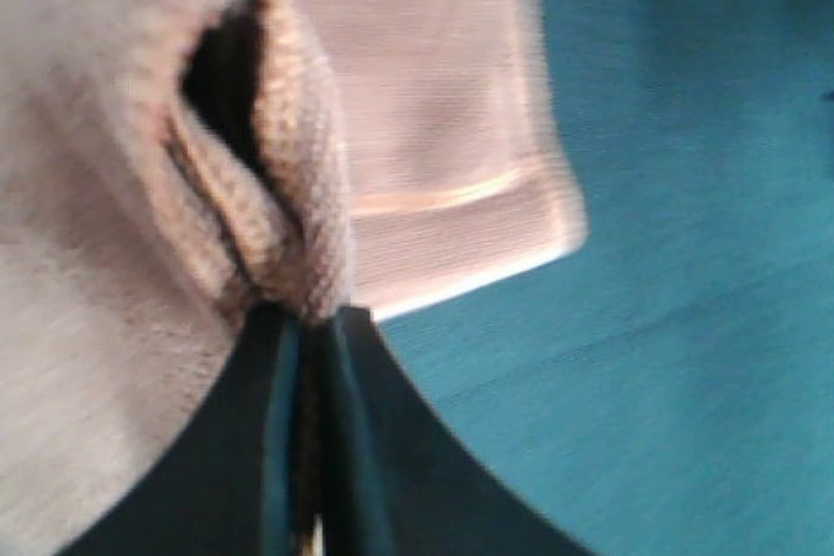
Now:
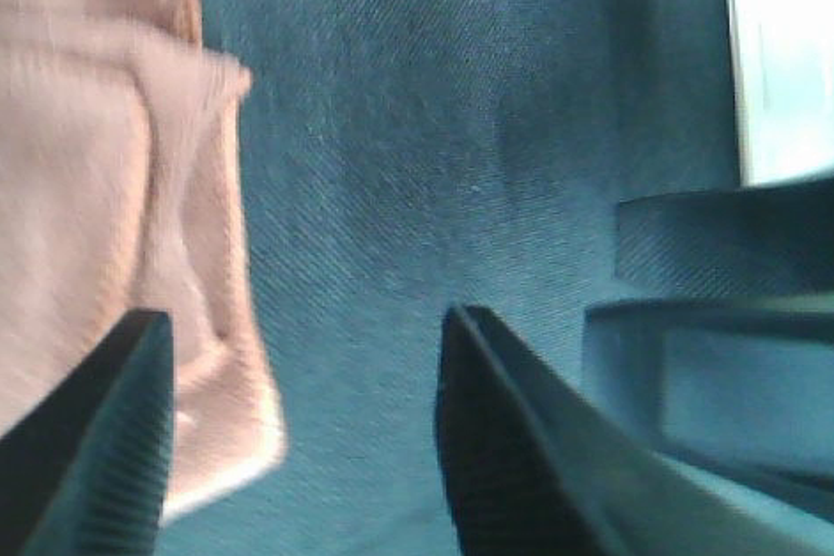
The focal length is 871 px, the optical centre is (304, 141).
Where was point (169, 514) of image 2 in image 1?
[483, 288]
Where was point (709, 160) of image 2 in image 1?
out of view
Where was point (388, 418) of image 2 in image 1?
[661, 228]
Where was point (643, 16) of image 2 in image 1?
out of view
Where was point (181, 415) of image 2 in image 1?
[489, 214]
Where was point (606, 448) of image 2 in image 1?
on the gripper
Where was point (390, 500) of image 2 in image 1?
[664, 296]
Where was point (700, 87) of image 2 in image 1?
out of view
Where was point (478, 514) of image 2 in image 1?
on the gripper
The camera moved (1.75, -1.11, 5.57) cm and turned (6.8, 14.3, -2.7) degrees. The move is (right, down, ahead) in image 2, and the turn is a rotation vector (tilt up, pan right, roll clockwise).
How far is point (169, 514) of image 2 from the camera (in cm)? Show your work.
Match in image 1: (483, 288)
Lens distortion: small
Without the rotation = (483, 288) rotated by (-6.8, -14.3, 2.7) degrees = (255, 397)
Shift in y = 397 - 514 = -117 px
Pixels from centre = 397 - 141 = 256 px
Depth = (focal length × move down - pixels from centre × move ahead) / shift = (871 × (-1.11) - 256 × 5.57) / (-117) = (-966.81 - 1425.92) / (-117) = -2392.73 / (-117) = 20.5 cm
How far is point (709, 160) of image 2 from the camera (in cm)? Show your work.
Match in image 1: out of view, so can't triangulate
Depth by eye ≈ 36.7 cm
